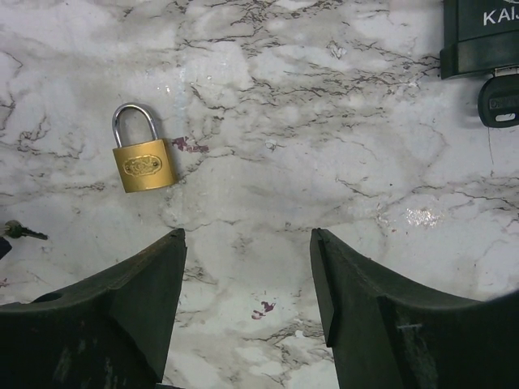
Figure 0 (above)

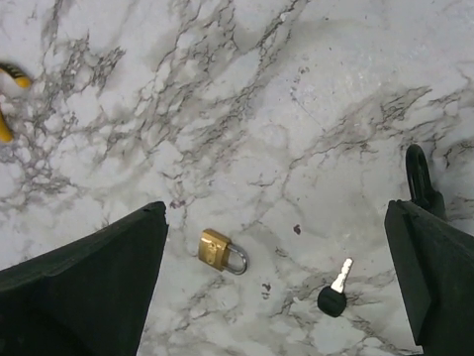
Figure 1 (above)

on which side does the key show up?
right
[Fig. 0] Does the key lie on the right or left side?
left
